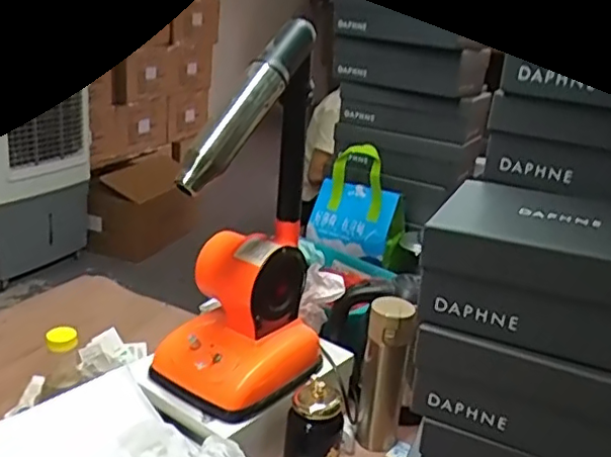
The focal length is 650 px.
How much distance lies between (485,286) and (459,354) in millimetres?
67

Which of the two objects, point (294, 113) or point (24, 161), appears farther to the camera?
point (24, 161)

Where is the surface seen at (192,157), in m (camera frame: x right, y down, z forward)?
(-0.132, -0.083, 0.762)

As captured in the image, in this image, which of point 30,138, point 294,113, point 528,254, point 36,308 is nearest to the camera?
point 528,254

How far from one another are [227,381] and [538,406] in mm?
434

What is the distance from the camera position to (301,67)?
83.8 centimetres

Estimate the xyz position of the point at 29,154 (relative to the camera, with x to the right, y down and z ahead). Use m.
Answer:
(-1.093, -0.295, 2.587)

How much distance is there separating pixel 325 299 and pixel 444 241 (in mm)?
502

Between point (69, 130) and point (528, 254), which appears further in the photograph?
point (69, 130)

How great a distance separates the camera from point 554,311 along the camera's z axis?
1.808 feet

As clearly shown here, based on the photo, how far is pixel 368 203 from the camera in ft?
4.277

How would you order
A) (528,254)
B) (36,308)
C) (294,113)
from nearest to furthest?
1. (528,254)
2. (294,113)
3. (36,308)

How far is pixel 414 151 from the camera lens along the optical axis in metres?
1.320

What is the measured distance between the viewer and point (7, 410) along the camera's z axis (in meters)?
0.966

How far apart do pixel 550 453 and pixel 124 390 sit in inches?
21.98

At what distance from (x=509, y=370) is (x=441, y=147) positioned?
0.783 metres

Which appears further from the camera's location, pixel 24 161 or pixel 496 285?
pixel 24 161

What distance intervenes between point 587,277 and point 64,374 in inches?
27.39

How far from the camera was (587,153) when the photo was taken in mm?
606

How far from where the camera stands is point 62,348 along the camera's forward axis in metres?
0.885

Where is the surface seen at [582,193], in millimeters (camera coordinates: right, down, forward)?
(278, -35, 656)

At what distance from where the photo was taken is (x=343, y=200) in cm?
134.9

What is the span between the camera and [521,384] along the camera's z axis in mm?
558
